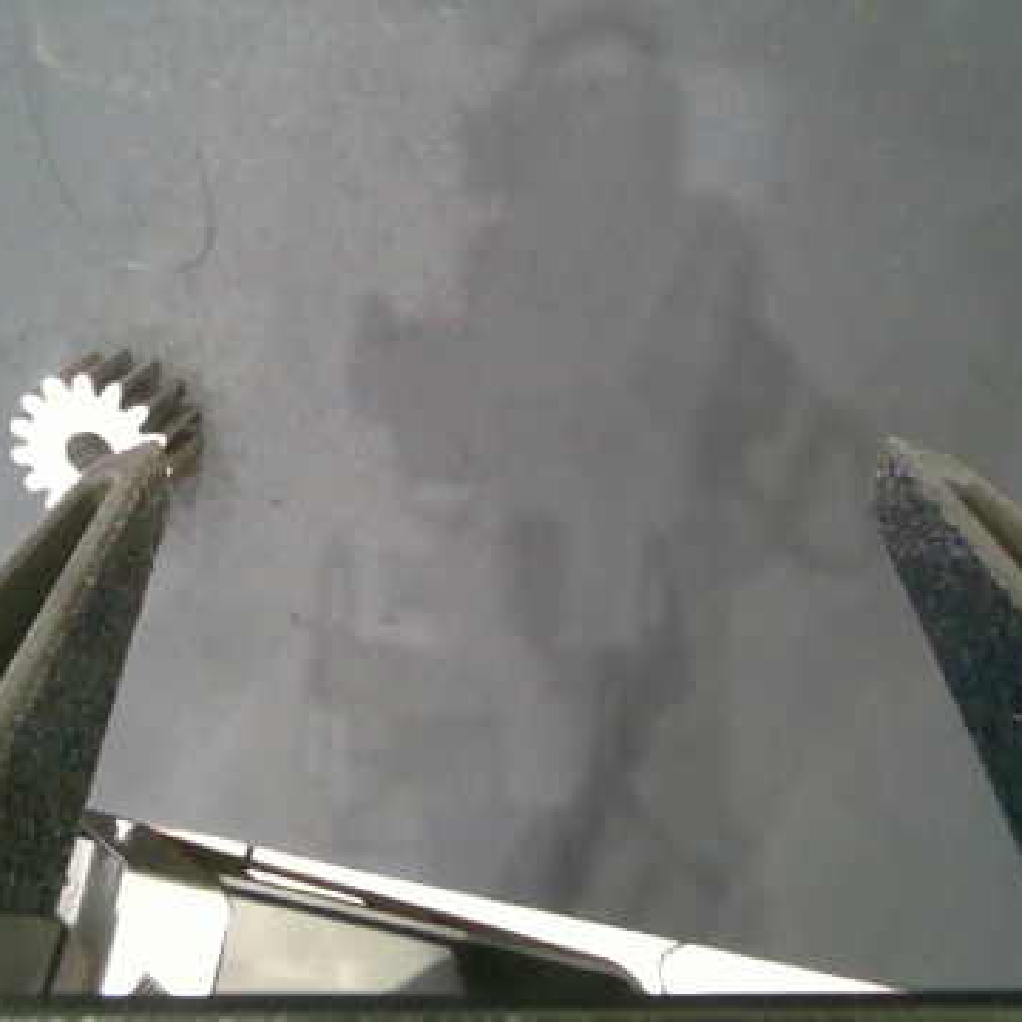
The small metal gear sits 27.2 centimeters from the camera.
